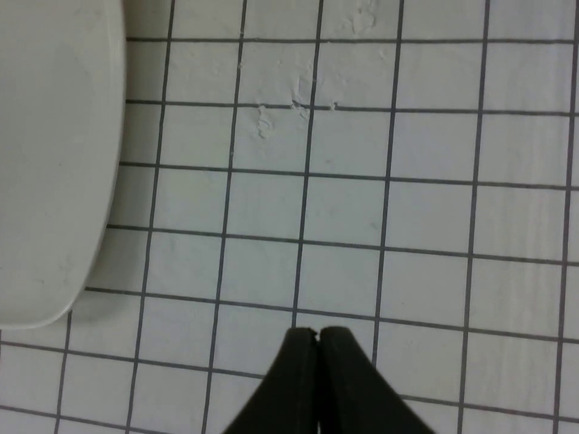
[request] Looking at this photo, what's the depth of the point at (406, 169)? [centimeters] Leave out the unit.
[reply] 31.1
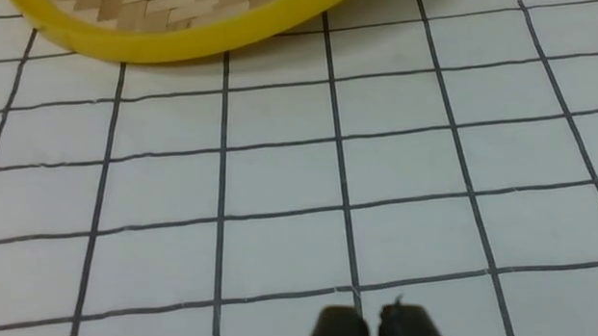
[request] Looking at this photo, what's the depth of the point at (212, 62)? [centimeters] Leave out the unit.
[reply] 40.4
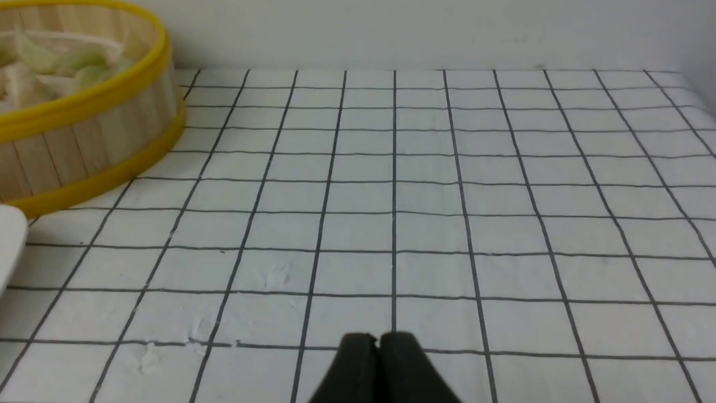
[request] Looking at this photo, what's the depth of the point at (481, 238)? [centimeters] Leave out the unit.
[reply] 39.3
